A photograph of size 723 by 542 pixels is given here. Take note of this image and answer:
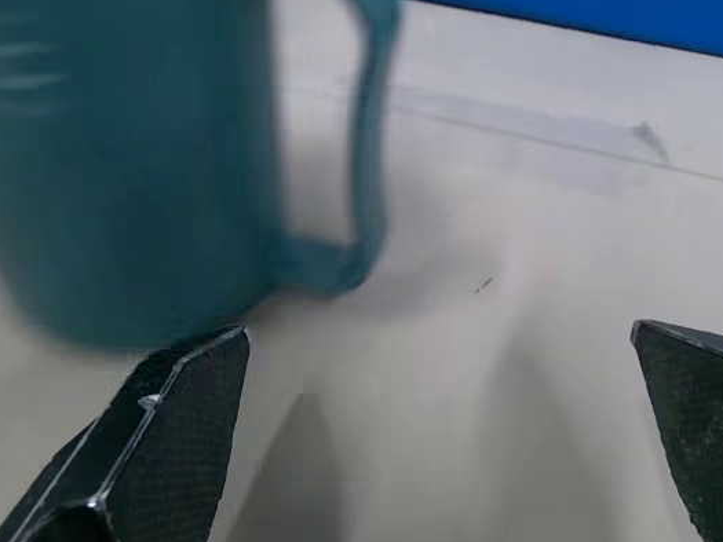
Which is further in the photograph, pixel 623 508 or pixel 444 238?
pixel 444 238

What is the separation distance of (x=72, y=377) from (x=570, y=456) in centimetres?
10.6

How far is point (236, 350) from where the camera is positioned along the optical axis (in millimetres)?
92

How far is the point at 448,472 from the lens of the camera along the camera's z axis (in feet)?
0.345

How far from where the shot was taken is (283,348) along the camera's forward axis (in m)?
0.126

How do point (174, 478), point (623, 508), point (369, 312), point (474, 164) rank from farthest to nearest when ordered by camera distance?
point (474, 164) → point (369, 312) → point (623, 508) → point (174, 478)

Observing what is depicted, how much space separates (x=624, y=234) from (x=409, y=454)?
106mm

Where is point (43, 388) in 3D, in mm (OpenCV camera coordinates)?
(-68, 25, 117)

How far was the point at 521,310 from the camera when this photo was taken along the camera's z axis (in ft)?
0.452

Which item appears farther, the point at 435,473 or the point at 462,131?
the point at 462,131

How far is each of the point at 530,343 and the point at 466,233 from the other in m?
0.045

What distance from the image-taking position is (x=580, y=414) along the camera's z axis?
0.113 metres

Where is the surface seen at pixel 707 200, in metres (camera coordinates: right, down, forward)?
(0.120, -0.025, 0.183)

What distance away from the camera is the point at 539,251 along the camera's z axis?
0.157 m

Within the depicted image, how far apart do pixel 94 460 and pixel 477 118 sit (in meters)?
0.193

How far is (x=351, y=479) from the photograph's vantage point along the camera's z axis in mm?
104

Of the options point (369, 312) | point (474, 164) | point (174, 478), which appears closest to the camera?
point (174, 478)

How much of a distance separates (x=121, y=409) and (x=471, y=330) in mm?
86

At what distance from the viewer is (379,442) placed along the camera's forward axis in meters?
0.110

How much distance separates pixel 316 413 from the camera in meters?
0.114

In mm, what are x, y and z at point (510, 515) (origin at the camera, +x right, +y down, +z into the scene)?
(28, 46, 99)

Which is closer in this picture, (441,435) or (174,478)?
(174,478)

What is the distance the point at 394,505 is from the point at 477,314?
0.178 ft
